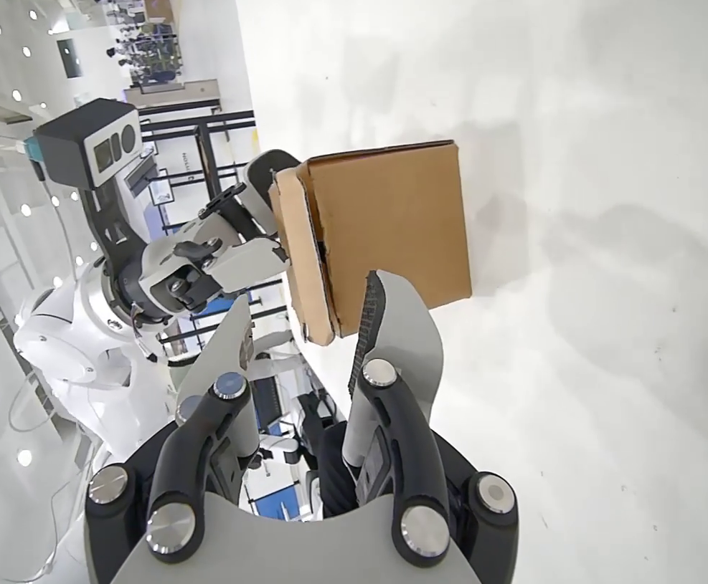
Ranking point [615, 93] and point [399, 53] by distance from the camera, which comes out farther? Use a full sentence.
Of point [615, 93] and point [399, 53], the one sitting further away is point [399, 53].
how far away is point [58, 356] from the camera in this shot
Use a full sentence.
Measured from the camera, point [58, 356] is 24.9 cm away.
Which is at a greater distance from the camera, point [658, 23] or point [118, 391]? Use a full sentence.
Depth comparison of point [658, 23] and point [118, 391]: the farther is point [118, 391].
What is the true 3D distance from point [389, 430] to point [658, 23]? Use a full sentence.
Point [389, 430] and point [658, 23] are 12.9 cm apart.
Tell me the distance from the viewpoint to point [607, 425]. Use a full sentence.
Measured from the camera, point [607, 425] is 14.0 cm away.
Estimate the camera's range to point [389, 430]. Use a full sentence.
The distance from the camera to point [389, 430] is 7.2 cm.
Any idea how far point [399, 53] is from point [615, 93]? Use a full sentence.
Taking depth into account, point [399, 53] and point [615, 93] are 12.6 cm apart.
What's the straight distance from point [118, 391] over to point [58, 356]? Use a full sentence.
Between point [118, 391] and point [58, 356], the distance is 5.9 cm.
